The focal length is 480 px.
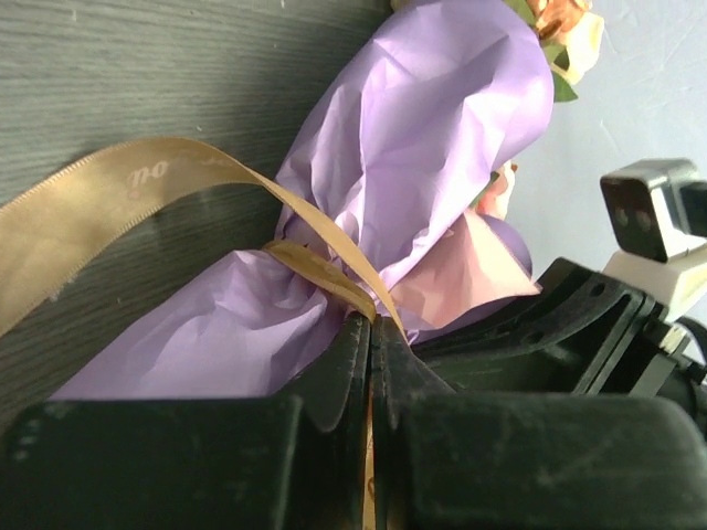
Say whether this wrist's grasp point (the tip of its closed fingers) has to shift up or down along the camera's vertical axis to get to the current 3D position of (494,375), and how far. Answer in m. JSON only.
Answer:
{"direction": "down", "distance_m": 0.029}

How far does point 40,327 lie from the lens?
0.14 metres

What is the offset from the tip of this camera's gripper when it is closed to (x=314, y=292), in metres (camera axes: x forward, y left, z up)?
(0.005, 0.017, 0.010)

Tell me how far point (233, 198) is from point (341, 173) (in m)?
0.06

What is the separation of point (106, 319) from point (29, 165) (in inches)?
2.01

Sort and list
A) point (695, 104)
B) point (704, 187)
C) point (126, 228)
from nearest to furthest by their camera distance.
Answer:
point (126, 228), point (704, 187), point (695, 104)

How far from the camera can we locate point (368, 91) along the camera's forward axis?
0.591 feet

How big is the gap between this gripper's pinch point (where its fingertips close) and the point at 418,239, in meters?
0.04

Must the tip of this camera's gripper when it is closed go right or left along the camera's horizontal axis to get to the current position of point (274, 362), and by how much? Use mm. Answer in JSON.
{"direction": "left", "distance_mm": 28}

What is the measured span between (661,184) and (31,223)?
0.23 metres

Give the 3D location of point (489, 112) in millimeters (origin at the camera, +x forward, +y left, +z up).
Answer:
(182, -53, 59)

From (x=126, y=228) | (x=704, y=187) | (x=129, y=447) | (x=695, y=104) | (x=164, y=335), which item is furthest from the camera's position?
(x=695, y=104)

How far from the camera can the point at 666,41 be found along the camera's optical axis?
48.8cm

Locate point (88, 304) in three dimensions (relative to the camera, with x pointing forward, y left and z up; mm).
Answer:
(153, 83, -12)

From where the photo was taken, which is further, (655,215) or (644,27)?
(644,27)

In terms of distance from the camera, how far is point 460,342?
0.21 metres

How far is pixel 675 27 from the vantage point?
1.579ft

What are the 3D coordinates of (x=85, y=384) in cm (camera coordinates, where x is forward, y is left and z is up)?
(13.4, 7.3, -3.3)

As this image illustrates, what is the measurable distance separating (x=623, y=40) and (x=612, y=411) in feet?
1.99

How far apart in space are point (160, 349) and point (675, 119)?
58.2cm

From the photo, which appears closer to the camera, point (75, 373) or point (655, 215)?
point (75, 373)

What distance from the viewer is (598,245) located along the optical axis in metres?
0.58

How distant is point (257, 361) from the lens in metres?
0.14

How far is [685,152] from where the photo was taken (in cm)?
51.0

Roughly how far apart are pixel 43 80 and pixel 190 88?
55mm

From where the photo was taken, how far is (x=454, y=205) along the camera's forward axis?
172mm

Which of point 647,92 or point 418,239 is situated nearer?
point 418,239
